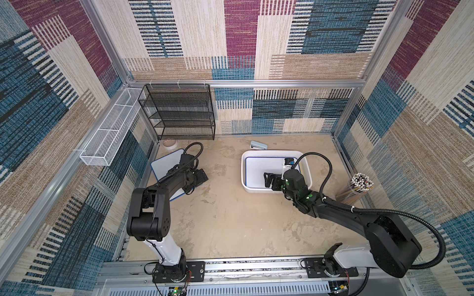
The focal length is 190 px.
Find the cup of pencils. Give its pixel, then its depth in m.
(359, 184), 0.789 m
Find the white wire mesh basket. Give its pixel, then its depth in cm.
(101, 149), 71.6 cm
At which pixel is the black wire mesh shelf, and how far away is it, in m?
(176, 111), 1.118 m
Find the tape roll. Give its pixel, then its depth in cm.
(168, 143), 119.2 cm
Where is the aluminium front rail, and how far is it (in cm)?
(242, 272), 75.8 cm
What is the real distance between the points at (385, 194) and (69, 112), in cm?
130.8
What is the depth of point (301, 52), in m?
0.87
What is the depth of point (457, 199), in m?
0.57
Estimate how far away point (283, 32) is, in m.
0.80
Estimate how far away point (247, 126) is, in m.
1.22
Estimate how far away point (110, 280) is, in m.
0.74
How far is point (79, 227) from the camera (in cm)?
66.9
